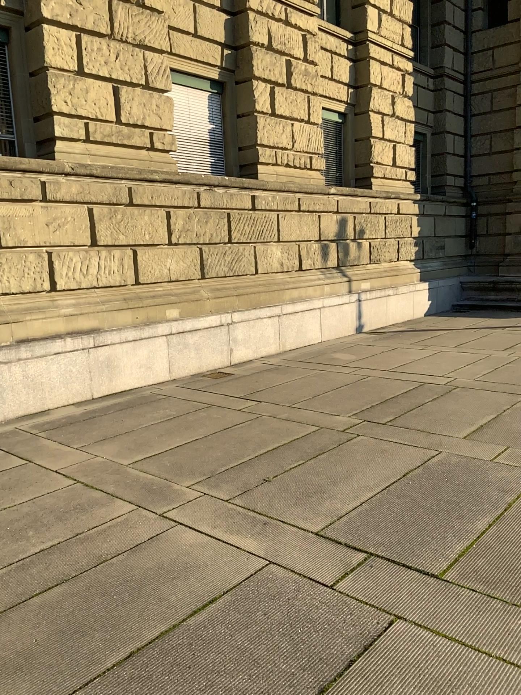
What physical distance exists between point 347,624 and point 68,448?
3192 millimetres

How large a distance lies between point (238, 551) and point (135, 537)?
648 millimetres

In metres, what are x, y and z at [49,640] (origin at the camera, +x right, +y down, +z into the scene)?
(-0.91, 1.30, 2.49)

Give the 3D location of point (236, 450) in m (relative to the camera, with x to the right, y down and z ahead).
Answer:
(-0.19, 0.92, 4.80)

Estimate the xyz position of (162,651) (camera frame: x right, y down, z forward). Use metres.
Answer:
(-0.40, 1.29, 2.38)

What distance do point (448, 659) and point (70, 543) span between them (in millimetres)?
2147

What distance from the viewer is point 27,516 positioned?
370 cm

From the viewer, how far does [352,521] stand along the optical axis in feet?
11.3

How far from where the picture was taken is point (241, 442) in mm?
4996

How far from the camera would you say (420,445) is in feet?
15.3

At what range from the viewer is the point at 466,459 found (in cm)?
431

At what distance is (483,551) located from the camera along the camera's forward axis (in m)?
2.88

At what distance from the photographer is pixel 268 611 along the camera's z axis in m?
2.61

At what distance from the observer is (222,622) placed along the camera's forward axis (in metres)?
2.55

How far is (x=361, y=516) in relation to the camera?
351 centimetres

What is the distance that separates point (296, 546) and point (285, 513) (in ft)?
1.38
